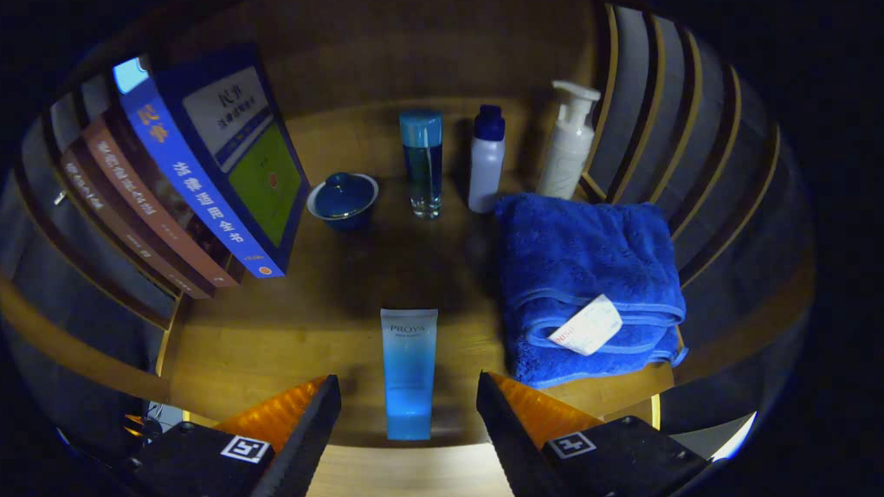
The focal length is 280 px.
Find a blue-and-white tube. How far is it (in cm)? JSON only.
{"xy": [409, 375], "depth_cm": 21.7}
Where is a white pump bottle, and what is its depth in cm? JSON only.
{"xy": [568, 142], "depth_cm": 21.2}
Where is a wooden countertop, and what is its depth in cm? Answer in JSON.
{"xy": [264, 345], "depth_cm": 24.3}
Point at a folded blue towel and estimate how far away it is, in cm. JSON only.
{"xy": [584, 284], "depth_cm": 16.9}
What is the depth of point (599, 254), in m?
0.186
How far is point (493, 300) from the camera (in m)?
0.255
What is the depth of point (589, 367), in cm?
16.4
